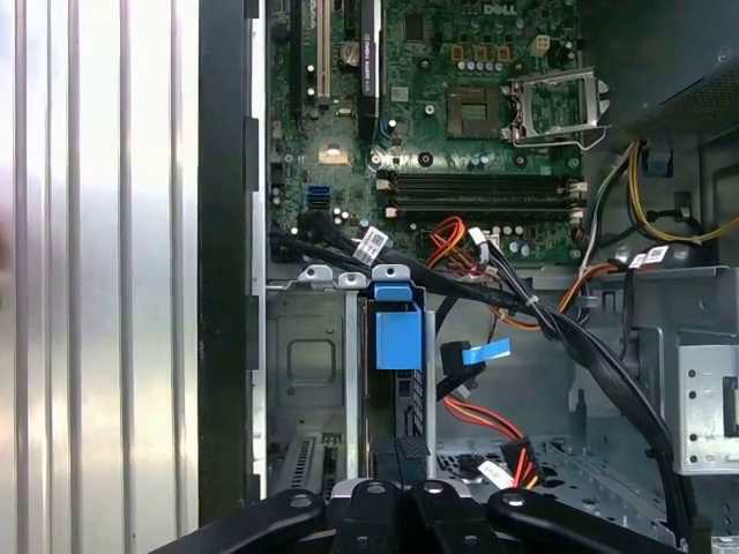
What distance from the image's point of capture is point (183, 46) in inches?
14.44

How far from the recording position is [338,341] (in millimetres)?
361

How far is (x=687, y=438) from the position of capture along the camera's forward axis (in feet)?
0.696

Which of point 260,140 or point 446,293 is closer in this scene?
point 260,140

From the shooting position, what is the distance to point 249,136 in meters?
0.195

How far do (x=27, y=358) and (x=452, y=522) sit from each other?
1.254ft

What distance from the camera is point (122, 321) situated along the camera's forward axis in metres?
0.358

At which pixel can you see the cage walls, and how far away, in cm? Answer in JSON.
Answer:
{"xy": [306, 369], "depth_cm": 35.9}

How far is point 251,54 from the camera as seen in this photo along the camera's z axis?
197mm

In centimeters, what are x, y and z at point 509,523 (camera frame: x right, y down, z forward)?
(3.2, 5.5, 10.3)

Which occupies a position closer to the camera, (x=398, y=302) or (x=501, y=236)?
(x=398, y=302)

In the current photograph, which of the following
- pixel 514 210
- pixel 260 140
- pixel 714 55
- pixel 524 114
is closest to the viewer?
pixel 260 140

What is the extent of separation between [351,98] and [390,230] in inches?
4.16

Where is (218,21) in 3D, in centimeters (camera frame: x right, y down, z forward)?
(-6.2, -11.0, 19.1)

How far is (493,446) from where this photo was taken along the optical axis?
363 millimetres

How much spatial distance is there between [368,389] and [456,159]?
8.48 inches

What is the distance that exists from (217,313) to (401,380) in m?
0.088

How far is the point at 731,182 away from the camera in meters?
0.352
